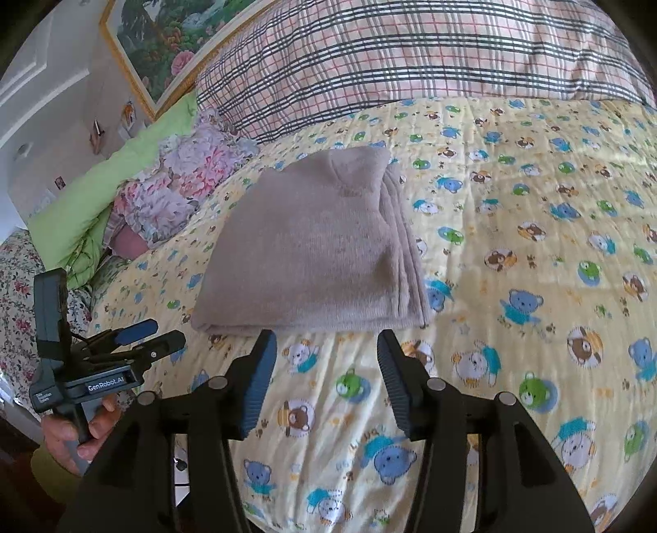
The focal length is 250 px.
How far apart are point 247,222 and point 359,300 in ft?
0.590

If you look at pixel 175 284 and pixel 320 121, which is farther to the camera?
pixel 320 121

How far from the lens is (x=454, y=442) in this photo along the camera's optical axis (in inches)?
1.96

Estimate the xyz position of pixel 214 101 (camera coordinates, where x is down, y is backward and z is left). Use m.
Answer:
(-0.507, -0.565, 0.331)

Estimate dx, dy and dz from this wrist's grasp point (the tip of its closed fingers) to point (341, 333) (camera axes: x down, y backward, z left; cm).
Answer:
(1.3, -7.5, -1.0)

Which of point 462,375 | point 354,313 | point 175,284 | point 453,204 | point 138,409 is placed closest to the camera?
point 138,409

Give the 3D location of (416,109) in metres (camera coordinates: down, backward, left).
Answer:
(-0.311, -0.388, -0.169)

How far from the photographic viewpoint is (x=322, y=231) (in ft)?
0.776

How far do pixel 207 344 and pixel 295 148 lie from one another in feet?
1.531

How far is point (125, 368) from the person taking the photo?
0.548ft

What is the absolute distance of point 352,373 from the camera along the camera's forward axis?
0.177 m

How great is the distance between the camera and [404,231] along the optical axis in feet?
0.745

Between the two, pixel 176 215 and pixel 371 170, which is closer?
pixel 371 170

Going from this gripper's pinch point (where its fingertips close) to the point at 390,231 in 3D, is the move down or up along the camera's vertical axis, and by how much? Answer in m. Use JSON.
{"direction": "up", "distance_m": 0.070}

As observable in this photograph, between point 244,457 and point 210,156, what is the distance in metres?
0.702

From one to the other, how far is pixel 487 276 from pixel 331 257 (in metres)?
0.134

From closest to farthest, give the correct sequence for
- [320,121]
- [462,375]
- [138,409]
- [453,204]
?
[138,409] → [462,375] → [453,204] → [320,121]

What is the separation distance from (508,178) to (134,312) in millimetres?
645

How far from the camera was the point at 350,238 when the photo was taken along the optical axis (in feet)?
0.713

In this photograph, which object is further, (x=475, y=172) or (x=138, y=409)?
(x=475, y=172)

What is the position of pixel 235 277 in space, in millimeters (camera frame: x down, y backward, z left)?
(4, -241, 92)

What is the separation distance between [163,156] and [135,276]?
328 millimetres

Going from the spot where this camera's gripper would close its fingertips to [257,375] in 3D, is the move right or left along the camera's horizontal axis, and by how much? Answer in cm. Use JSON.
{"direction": "left", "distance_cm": 2.7}

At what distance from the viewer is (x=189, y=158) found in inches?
22.42

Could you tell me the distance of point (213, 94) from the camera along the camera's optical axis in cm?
54.6

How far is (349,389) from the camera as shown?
0.551 feet

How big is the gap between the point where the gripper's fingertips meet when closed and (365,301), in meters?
0.059
